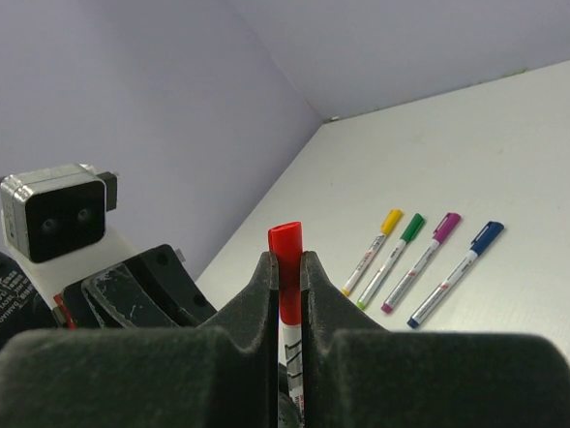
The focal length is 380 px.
[request] farther from camera: the spot at pixel (x=568, y=86) or the spot at pixel (x=151, y=337)?
[reply] spot at pixel (x=568, y=86)
[request] What is the distance between the camera and the spot at pixel (x=88, y=107) in centimeters? Roughly is fine. Just the number.
[reply] 74
[request] From the spot at pixel (x=369, y=268), how far is the spot at pixel (x=568, y=86) in centimeters? Roughly is fine. Just the number.
[reply] 34
[request] If I'm looking through this camera, how far away is the spot at pixel (x=59, y=155) in centimeters? Roughly is fine. Just the number.
[reply] 72
[request] I'd like the distance from the camera to the spot at pixel (x=171, y=387). Report lengths in centimeters. Roughly is fine. Just the number.
[reply] 3
[request] From the camera's point of view, which is nearer: the spot at pixel (x=161, y=197) or the spot at pixel (x=369, y=268)?
[reply] spot at pixel (x=369, y=268)
